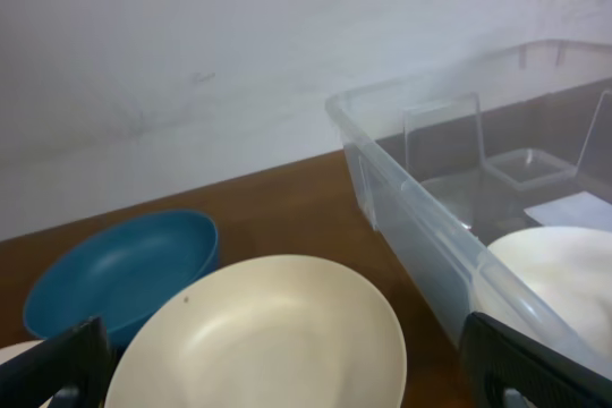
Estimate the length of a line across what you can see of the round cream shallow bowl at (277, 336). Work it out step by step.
Real span ~ 19.5 cm
Edge pixels: (139, 331), (400, 331)
Apparent span = 400 - 139 = 261 px
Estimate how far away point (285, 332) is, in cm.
31.6
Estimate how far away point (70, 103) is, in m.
0.541
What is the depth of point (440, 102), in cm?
43.7
